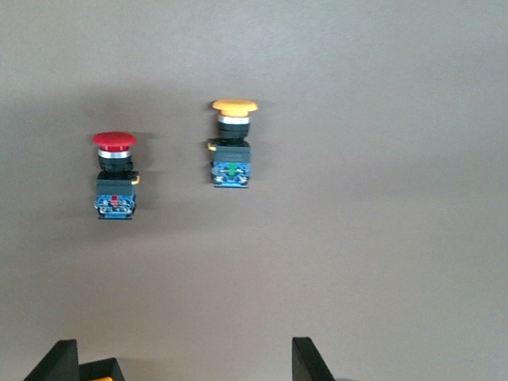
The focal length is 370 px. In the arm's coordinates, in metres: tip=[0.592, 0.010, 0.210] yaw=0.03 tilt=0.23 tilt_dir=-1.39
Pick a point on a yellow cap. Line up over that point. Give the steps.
Yellow cap: pixel (230, 107)
Where the gripper would land: (188, 198)
Gap right in the picture ≈ 0.039 m
Gap up in the picture ≈ 0.090 m
Picture right, in the arm's axes = (cos(yaw), sin(yaw)) = (cos(0.03), sin(0.03)) = (1.000, 0.030)
Picture up, in the arm's axes = (-sin(yaw), cos(yaw)) = (-0.030, 1.000)
Move = gap right * picture right + gap up * picture up = 0.039 * (1.000, 0.030) + 0.090 * (-0.030, 1.000) = (0.036, 0.091) m
Target = tip + move = (0.592, 0.010) + (0.036, 0.091) = (0.628, 0.101) m
Length of the move = sqrt(0.036^2 + 0.091^2) = 0.098 m
Lined up before moving (within 0.02 m)? 0.098 >= 0.02, so no
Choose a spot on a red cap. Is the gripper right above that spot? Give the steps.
Red cap: pixel (114, 142)
Where the gripper would land: (188, 198)
Gap right in the picture ≈ -0.061 m
Gap up in the picture ≈ 0.064 m
Picture right, in the arm's axes = (cos(yaw), sin(yaw)) = (cos(0.03), sin(0.03)) = (1.000, 0.030)
Picture up, in the arm's axes = (-sin(yaw), cos(yaw)) = (-0.030, 1.000)
Move = gap right * picture right + gap up * picture up = -0.061 * (1.000, 0.030) + 0.064 * (-0.030, 1.000) = (-0.063, 0.062) m
Target = tip + move = (0.592, 0.010) + (-0.063, 0.062) = (0.529, 0.072) m
Length of the move = sqrt((-0.063)^2 + 0.062^2) = 0.088 m
Lined up (within 0.02 m)? 0.088 >= 0.02, so no
